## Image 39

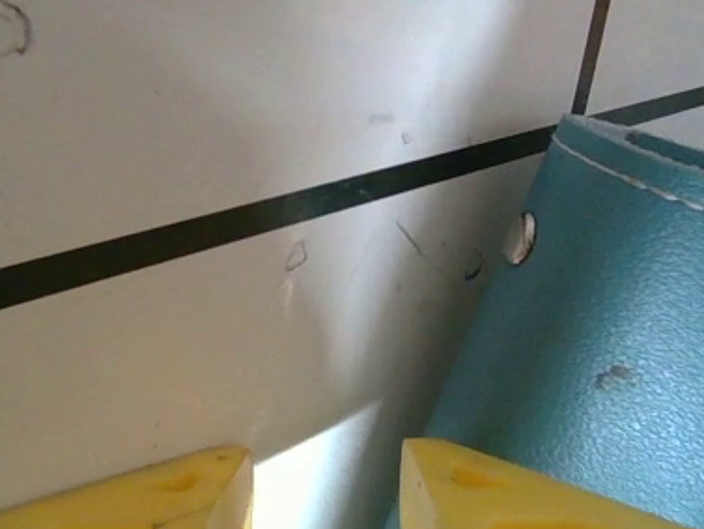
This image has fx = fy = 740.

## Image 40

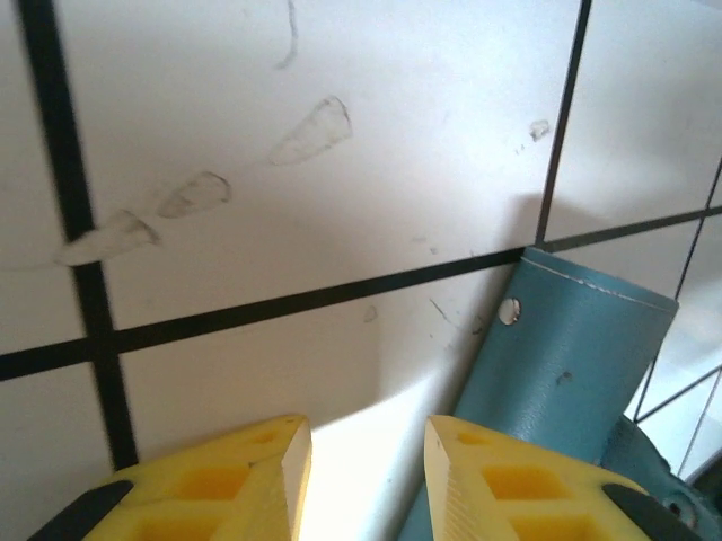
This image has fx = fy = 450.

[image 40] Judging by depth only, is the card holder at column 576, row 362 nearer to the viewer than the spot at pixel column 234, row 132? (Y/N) N.
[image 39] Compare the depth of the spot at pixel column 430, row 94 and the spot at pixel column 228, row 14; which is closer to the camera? It's the spot at pixel column 228, row 14.
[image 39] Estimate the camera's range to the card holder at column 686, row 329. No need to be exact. Its depth is about 0.08 metres.
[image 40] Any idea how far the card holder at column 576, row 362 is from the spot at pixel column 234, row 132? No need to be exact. Looks like 0.08 metres.
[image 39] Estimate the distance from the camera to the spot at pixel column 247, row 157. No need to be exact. That's 0.07 metres.
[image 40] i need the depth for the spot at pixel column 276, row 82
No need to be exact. Close to 0.07 metres.
